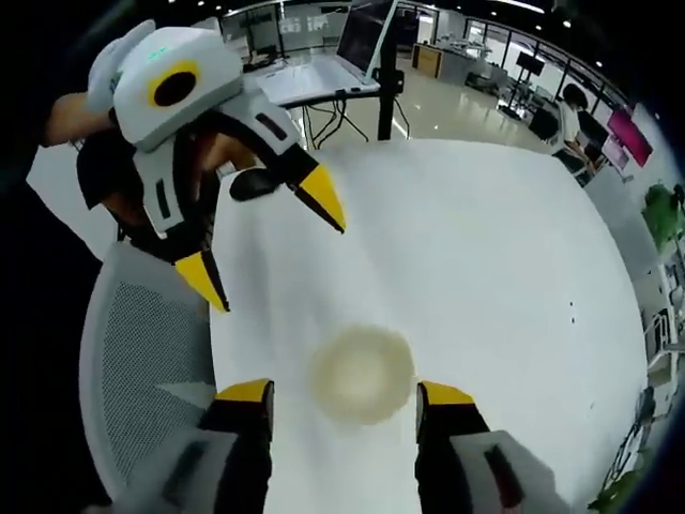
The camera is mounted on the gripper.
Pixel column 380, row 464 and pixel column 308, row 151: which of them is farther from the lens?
pixel column 308, row 151
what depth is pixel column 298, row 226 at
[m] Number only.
0.339
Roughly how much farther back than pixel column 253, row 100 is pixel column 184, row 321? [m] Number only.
0.159
